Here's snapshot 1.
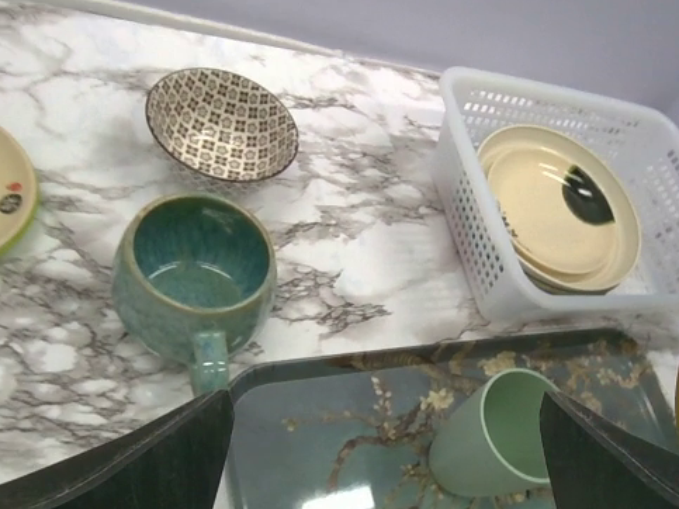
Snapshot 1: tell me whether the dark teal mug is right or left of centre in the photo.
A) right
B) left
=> B
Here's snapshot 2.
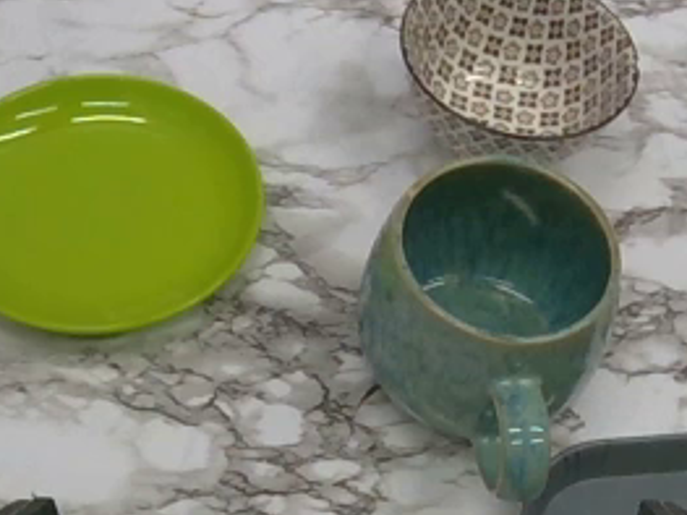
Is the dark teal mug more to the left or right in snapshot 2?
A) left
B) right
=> B
